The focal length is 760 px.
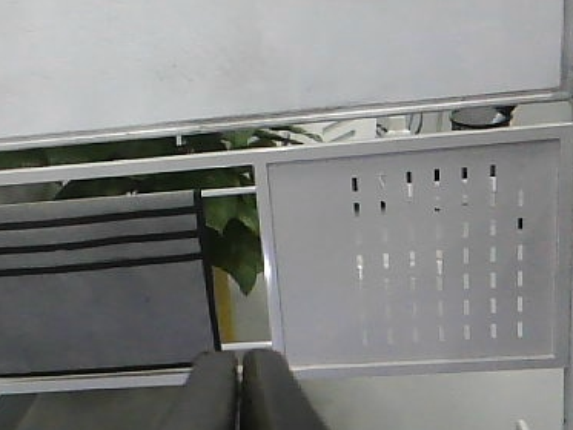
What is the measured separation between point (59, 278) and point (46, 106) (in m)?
0.267

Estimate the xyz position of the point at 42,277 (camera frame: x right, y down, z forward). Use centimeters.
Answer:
(-38.0, 9.7, 115.6)

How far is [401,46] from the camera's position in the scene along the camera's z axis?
1.053m

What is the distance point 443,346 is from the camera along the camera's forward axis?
119.3 cm

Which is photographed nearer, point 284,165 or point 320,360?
point 284,165

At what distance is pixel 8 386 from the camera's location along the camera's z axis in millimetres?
1229

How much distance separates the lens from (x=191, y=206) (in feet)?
3.656

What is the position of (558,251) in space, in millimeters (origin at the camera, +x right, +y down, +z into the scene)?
(392, 53, 1135)

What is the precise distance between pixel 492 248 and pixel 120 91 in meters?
0.588

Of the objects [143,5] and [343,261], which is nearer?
[143,5]

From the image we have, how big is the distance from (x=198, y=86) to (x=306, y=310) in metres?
0.383

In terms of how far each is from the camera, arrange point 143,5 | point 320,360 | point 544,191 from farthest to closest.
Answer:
point 320,360 > point 544,191 > point 143,5

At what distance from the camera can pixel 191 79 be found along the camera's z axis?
3.508 ft

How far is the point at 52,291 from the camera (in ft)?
3.818

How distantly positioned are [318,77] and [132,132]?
0.915ft

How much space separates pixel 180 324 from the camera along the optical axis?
1179 millimetres

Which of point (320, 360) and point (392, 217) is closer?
point (392, 217)

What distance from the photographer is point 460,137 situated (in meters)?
1.077

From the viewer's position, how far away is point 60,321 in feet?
3.880

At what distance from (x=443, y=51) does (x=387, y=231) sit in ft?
0.880

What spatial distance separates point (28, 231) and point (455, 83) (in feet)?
2.169

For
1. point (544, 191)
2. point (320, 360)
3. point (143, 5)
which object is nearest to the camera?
point (143, 5)

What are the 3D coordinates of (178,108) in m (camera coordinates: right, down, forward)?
(-0.155, -0.153, 1.083)
